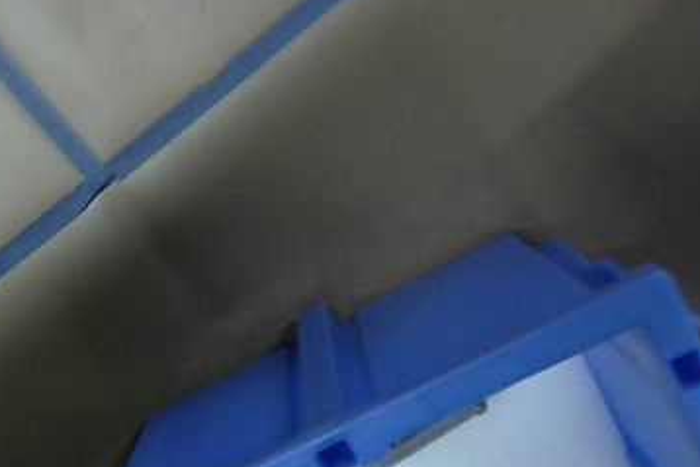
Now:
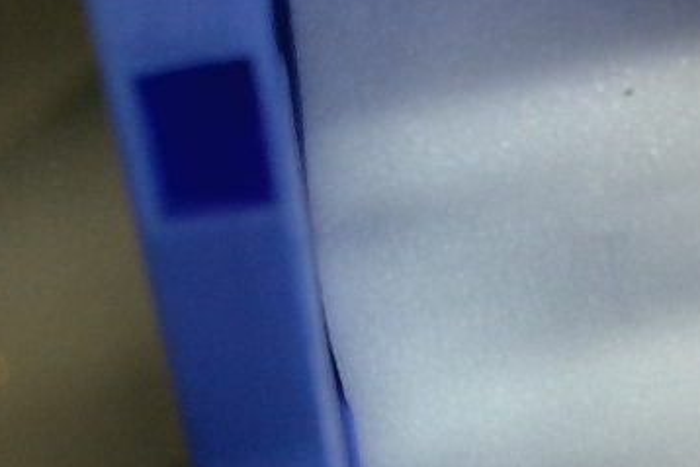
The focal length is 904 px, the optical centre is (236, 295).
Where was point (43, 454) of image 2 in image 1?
out of view
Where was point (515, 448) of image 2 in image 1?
out of view
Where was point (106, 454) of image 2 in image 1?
out of view
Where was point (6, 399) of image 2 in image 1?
out of view
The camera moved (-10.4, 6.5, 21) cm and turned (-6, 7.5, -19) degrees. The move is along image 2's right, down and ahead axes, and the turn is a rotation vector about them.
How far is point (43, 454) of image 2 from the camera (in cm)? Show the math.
In image 1: out of view, so can't triangulate
Estimated depth ≈ 22.0 cm
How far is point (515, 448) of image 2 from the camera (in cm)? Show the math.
In image 1: out of view, so can't triangulate
Estimated depth ≈ 19.9 cm
